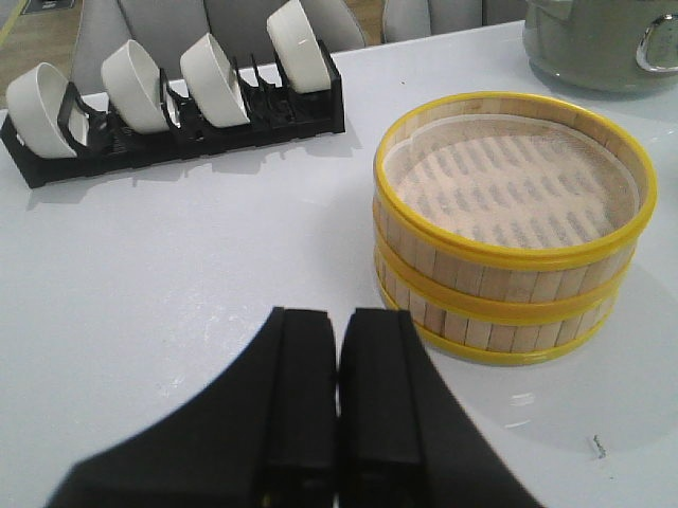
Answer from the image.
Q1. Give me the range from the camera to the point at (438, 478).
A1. 7 cm

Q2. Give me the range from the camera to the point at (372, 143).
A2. 67 cm

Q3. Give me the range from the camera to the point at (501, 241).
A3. 40 cm

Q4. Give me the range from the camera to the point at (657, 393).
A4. 40 cm

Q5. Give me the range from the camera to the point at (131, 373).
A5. 44 cm

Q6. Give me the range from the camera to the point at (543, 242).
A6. 39 cm

